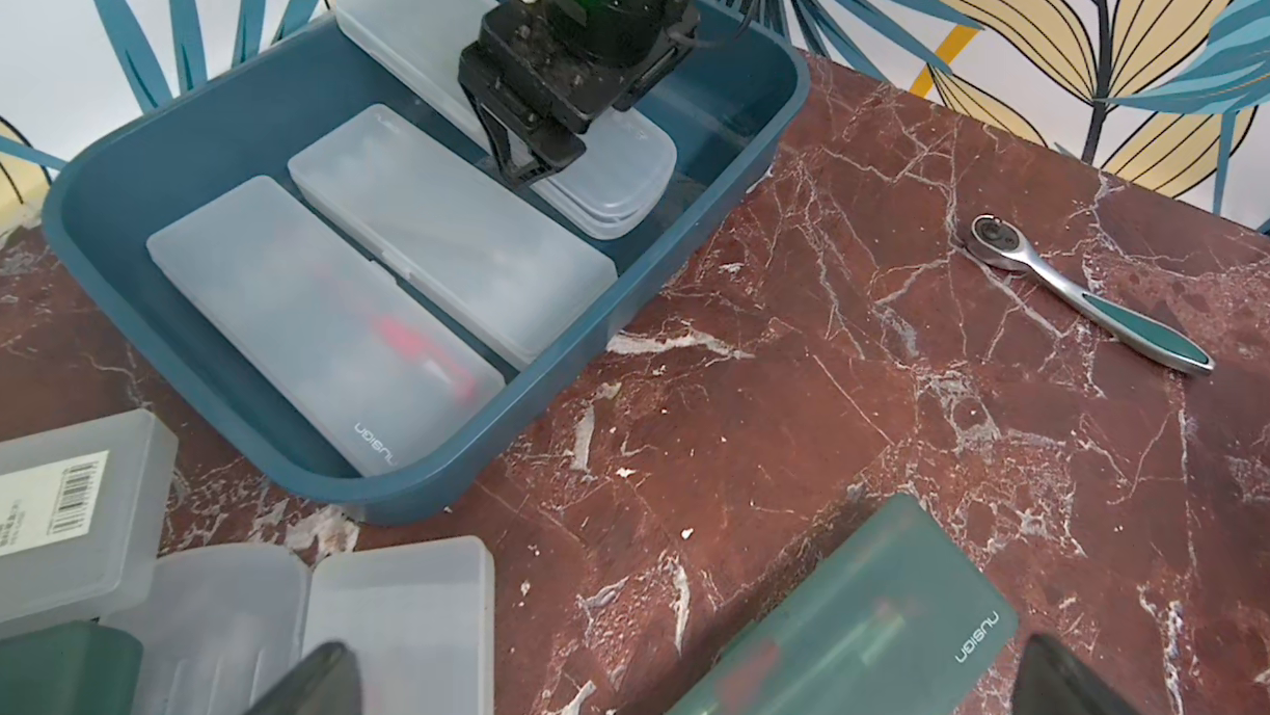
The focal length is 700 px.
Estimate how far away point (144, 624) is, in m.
0.27
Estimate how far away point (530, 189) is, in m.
0.41
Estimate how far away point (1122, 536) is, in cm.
34.6
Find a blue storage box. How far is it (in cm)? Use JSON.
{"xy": [224, 135], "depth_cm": 38.1}
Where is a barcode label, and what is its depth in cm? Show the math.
Pixel: (31, 508)
Opposite edges: (4, 474), (23, 550)
Size in pixels = √((23 - 4)² + (550 - 474)²) = 78 px
Physical size ≈ 3.2 cm
Depth = focal length · physical size / size in pixels = 700 · 3.2 / 78 = 28.7 cm
